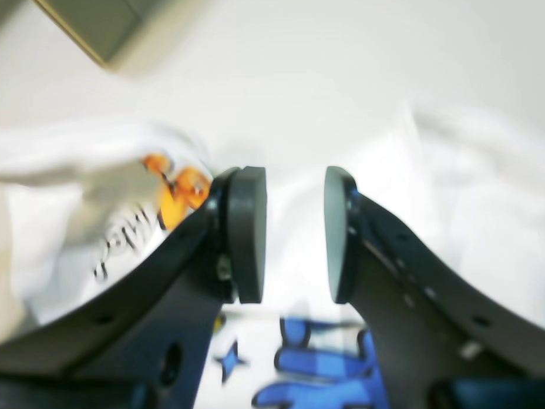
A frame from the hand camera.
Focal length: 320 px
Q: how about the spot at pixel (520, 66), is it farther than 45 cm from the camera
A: No.
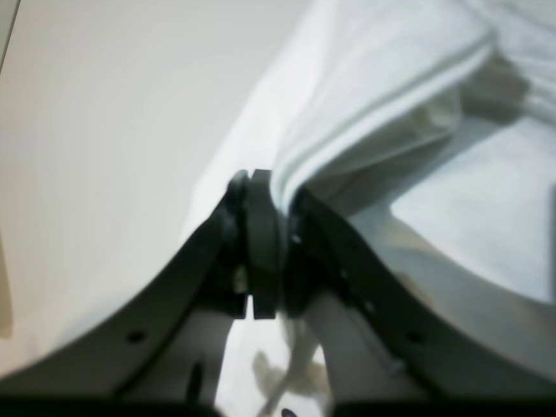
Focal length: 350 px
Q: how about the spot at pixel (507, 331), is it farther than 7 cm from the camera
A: Yes.
